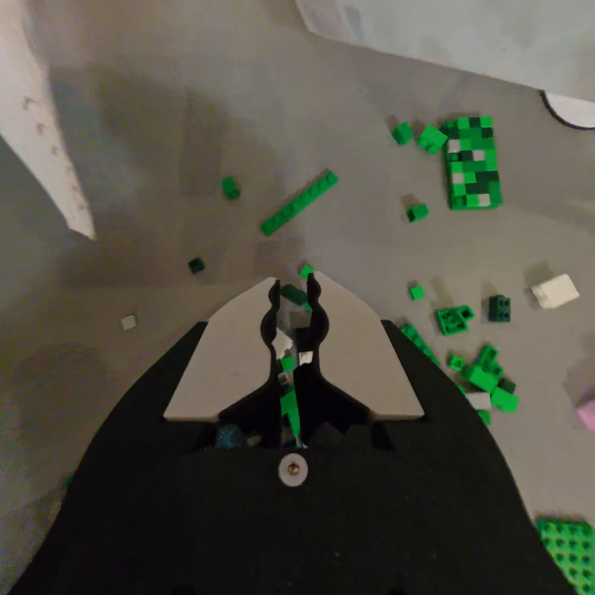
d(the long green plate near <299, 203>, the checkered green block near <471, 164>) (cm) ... 12.3
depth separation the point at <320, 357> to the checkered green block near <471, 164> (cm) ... 9.4
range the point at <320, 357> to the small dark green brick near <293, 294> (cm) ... 8.8
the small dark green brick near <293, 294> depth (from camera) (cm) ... 16.4
